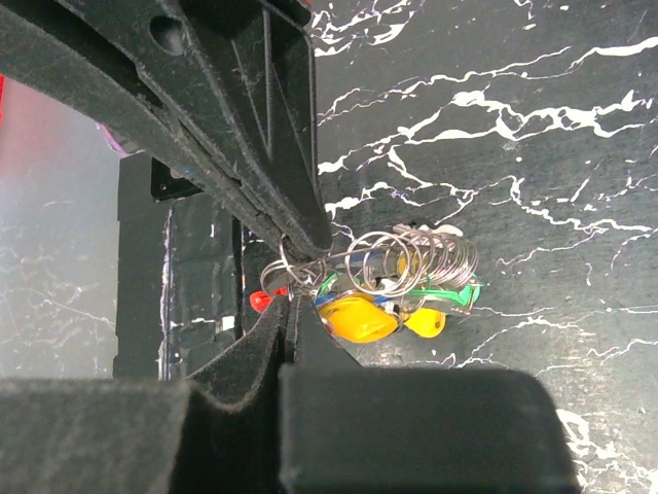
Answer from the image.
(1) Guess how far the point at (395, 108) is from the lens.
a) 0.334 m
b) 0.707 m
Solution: a
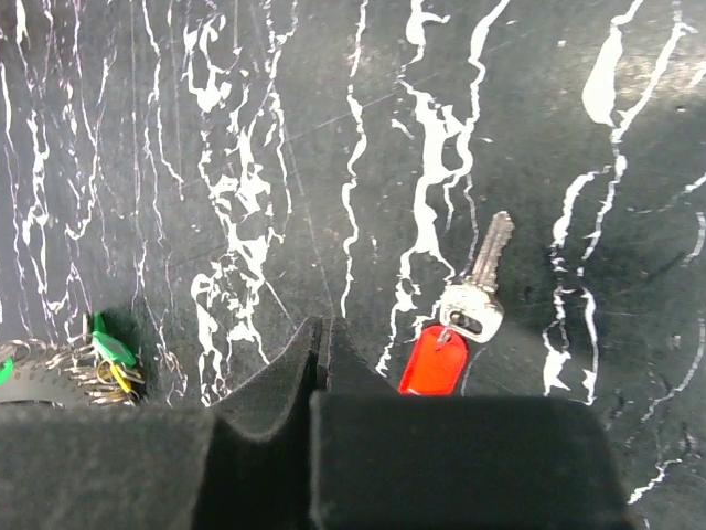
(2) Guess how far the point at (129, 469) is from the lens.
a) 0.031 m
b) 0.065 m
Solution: a
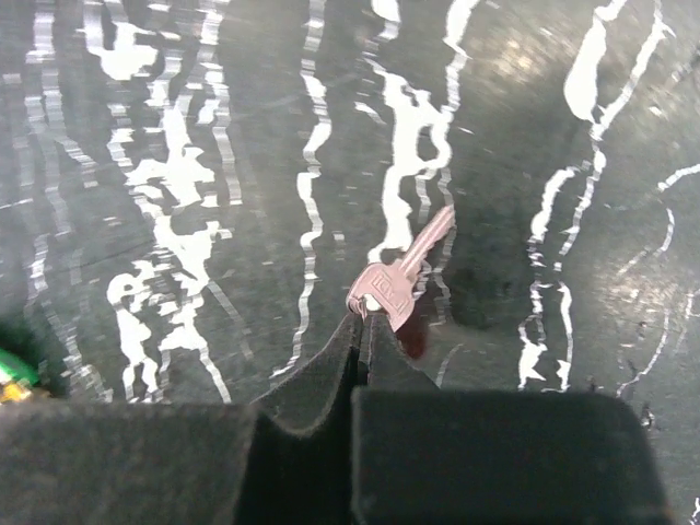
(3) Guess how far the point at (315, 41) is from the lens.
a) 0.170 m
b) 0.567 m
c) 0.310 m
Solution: a
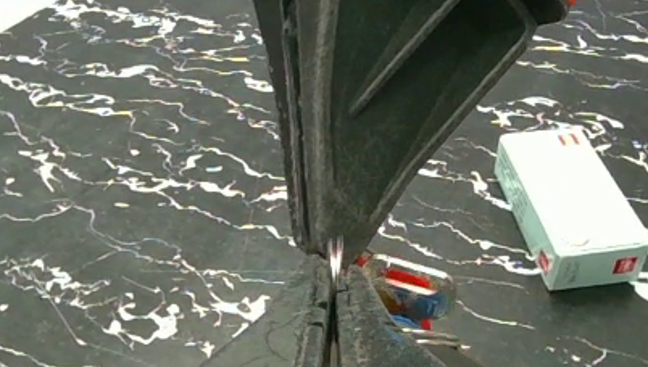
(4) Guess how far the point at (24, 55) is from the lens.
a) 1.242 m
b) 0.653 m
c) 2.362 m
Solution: b
